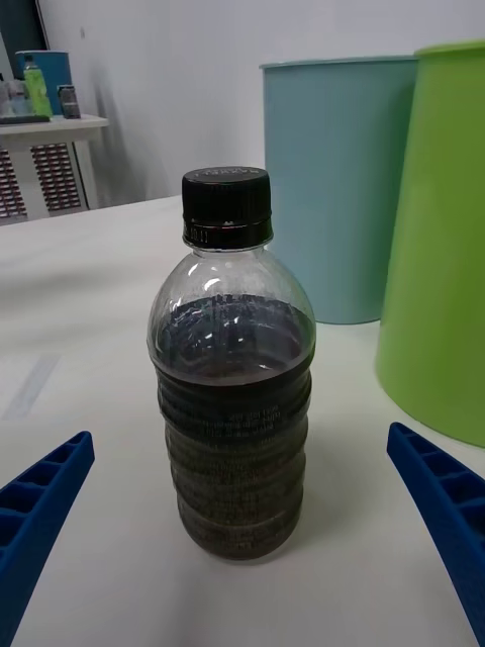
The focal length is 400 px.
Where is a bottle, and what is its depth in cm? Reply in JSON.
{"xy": [231, 349], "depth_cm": 13.7}
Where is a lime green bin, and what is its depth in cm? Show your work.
Position in the image: (431, 345)
Opposite edges: (430, 48), (430, 427)
Span in pixels = 427 - 48 = 379 px
Actual span ≈ 22.9 cm
Distance = focal length · actual span / span in pixels = 400 · 22.9 / 379 = 24.2 cm
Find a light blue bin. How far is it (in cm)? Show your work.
Position in the image: (335, 152)
Opposite edges: (338, 61), (349, 323)
Span in pixels = √((349 - 338)² + (323 - 61)²) = 262 px
Actual span ≈ 22.2 cm
Distance = focal length · actual span / span in pixels = 400 · 22.2 / 262 = 33.9 cm
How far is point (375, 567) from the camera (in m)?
0.199
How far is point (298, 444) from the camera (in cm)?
17.4
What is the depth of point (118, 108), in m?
1.608
